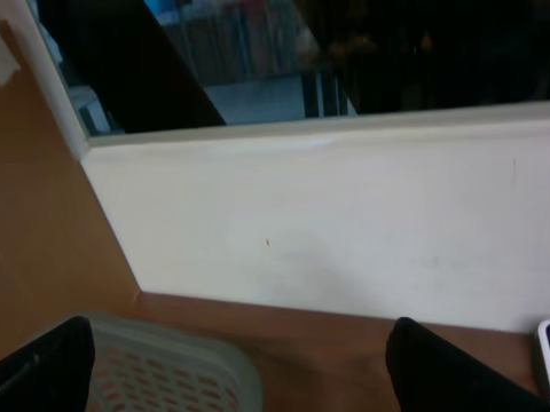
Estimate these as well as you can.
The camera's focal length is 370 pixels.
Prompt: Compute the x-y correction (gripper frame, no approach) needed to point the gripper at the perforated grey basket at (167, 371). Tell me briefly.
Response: Shift 7.9 centimeters left and 28.0 centimeters down.

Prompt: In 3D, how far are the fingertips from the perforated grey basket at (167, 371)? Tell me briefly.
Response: The gap is 36.7 centimeters.

